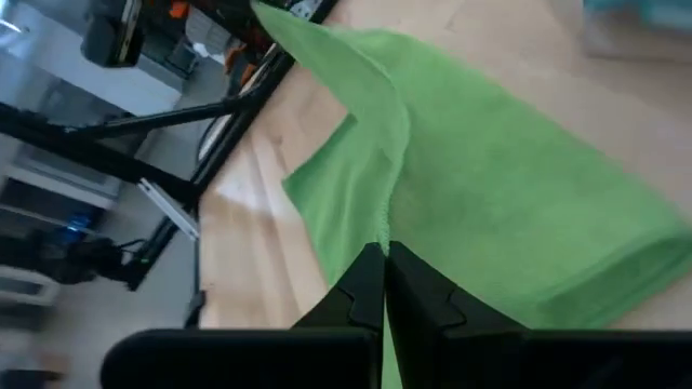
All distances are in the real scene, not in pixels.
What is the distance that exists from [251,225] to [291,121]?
0.162 metres

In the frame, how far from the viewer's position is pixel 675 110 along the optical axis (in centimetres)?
17.4

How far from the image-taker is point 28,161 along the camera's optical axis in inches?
176.87

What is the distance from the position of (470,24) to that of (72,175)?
586.5 centimetres

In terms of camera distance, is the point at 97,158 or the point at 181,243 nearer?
the point at 97,158

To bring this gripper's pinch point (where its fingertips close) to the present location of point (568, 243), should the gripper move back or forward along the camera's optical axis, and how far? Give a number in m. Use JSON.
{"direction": "forward", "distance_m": 0.072}

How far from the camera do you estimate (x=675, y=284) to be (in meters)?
0.150

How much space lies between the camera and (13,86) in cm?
416.5

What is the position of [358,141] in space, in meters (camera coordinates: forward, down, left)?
(0.357, -0.057, -0.011)

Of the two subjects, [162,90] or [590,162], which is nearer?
[590,162]

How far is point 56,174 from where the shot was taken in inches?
183.16

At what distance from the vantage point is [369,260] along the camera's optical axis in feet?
0.295

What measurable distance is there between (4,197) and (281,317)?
19.443ft

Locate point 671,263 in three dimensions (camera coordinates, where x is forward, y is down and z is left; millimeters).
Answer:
(152, 29, -142)

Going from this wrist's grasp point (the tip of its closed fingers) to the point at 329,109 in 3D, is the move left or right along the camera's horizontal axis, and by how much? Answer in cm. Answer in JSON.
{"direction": "left", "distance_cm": 3.3}

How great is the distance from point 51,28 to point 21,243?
5039mm

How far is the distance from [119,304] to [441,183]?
13.906 ft

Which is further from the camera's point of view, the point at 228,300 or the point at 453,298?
the point at 228,300

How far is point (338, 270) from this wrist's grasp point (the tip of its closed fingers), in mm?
203

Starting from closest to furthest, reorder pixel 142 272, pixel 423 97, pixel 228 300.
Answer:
1. pixel 423 97
2. pixel 228 300
3. pixel 142 272

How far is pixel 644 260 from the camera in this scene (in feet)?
0.516

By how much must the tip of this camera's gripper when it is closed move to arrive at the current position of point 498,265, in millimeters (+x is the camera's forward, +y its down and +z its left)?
(92, 21, -77)

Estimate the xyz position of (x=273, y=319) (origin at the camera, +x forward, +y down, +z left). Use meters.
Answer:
(0.355, 0.124, 0.075)

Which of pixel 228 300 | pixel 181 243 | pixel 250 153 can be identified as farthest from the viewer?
pixel 181 243

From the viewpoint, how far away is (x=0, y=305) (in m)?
4.645

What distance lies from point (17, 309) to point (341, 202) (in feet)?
21.187

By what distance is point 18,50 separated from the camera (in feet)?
13.373
